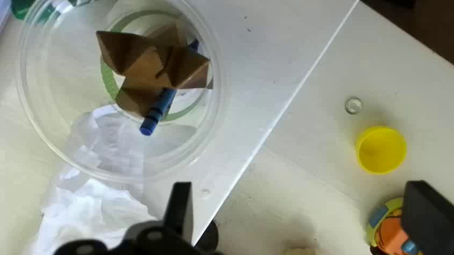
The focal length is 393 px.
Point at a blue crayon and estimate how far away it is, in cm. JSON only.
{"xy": [157, 113], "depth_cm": 23.6}
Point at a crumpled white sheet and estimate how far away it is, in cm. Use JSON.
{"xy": [86, 216], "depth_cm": 31.2}
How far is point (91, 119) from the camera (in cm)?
29.4
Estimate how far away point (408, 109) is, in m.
0.507
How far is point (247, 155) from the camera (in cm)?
29.8
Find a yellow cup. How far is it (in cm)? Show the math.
Location: (381, 151)
Opposite edges: (355, 150), (406, 150)
Apparent size = 406 − 355 = 51 px
True size ≈ 6.3 cm
Distance = focal length × true size / apparent size = 393 × 6.3 / 51 = 48.5 cm
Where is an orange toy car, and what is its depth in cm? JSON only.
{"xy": [395, 246], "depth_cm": 50.0}
